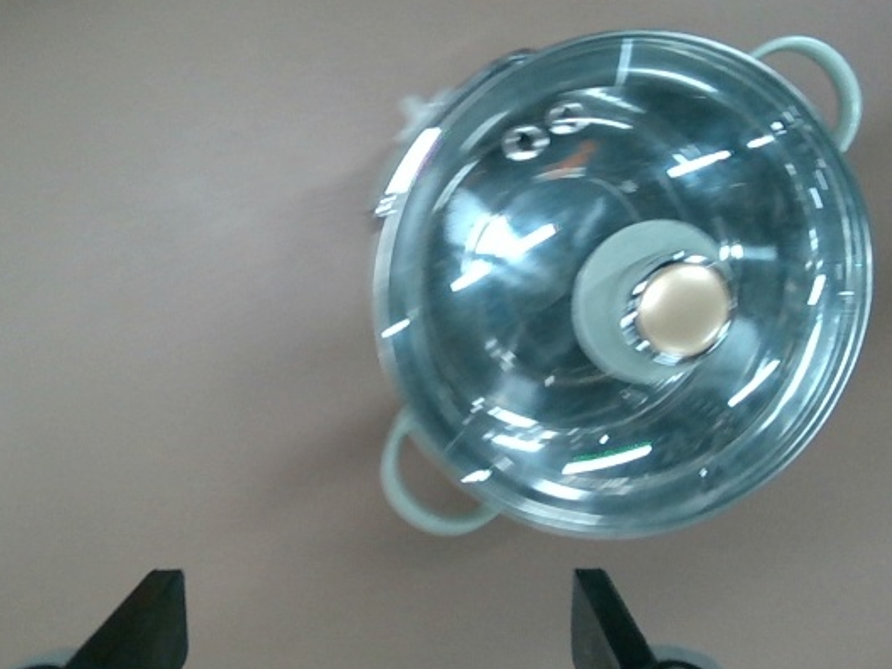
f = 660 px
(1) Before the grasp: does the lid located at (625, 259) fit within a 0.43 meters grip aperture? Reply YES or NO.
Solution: YES
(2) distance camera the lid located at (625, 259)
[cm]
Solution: around 26.7 centimeters
